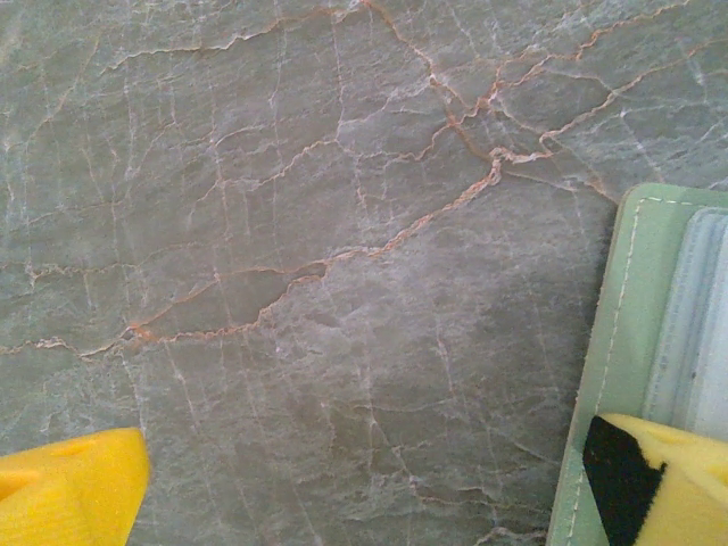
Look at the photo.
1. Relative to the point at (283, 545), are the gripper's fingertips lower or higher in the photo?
higher
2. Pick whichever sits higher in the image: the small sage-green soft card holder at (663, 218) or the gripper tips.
the small sage-green soft card holder at (663, 218)
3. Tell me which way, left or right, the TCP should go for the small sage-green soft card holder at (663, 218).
right
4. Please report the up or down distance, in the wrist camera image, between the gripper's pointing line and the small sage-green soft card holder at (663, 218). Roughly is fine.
40 mm up
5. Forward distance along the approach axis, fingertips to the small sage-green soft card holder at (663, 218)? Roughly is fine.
~27 mm
